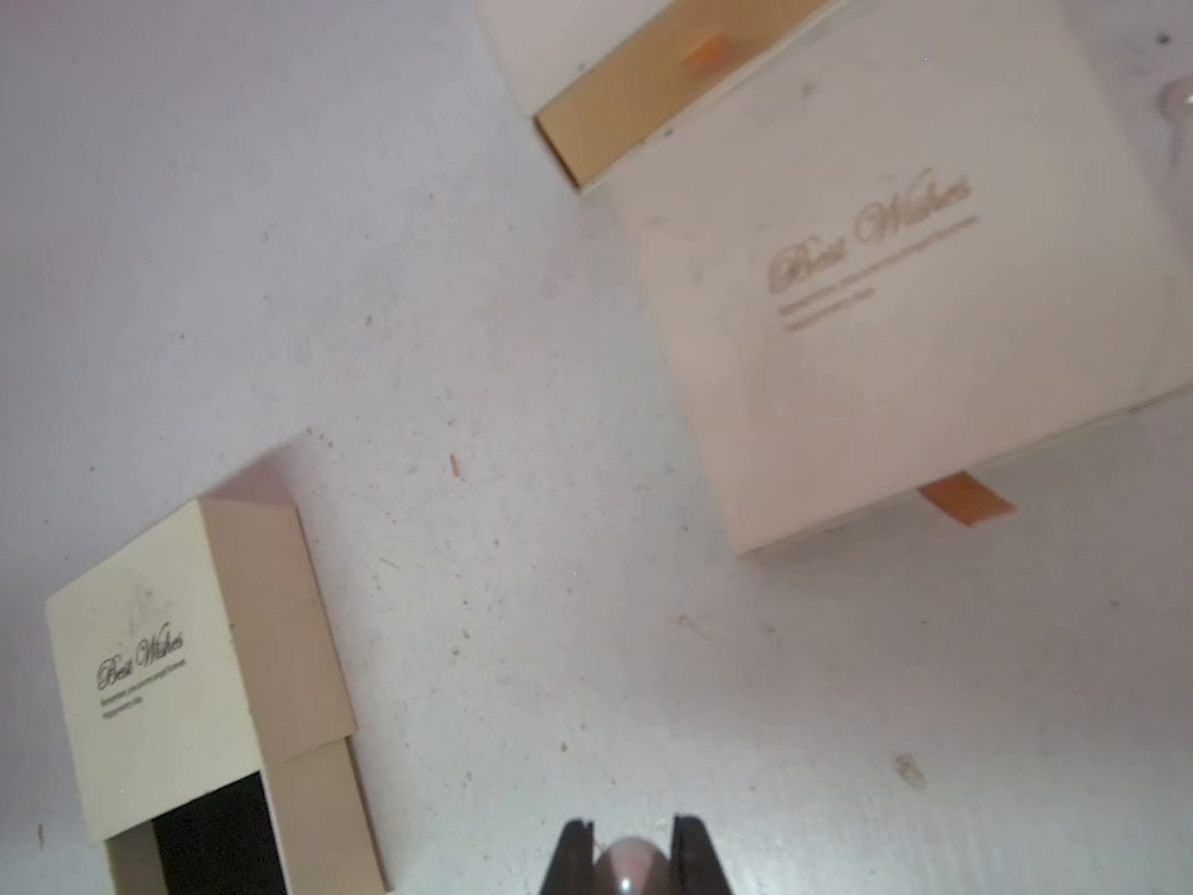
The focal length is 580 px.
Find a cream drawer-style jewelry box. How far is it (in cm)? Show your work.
Location: (211, 740)
Edge pixels: (76, 778), (355, 722)
Size in the image = √((355 − 76)² + (778 − 722)²) = 285 px
Actual size ≈ 9.1 cm
Distance = focal length × actual size / size in the image = 580 × 9.1 / 285 = 18.5 cm
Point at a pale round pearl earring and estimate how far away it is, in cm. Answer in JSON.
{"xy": [631, 888], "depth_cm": 9.4}
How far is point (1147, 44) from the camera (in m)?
0.138
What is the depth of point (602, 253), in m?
0.182
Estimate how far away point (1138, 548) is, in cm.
13.4
